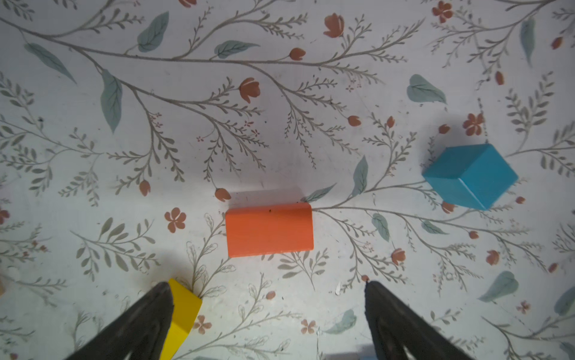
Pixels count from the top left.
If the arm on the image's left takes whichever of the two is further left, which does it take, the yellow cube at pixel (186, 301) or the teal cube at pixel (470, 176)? the yellow cube
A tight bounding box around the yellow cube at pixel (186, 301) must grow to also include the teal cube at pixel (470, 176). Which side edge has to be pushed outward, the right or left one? right
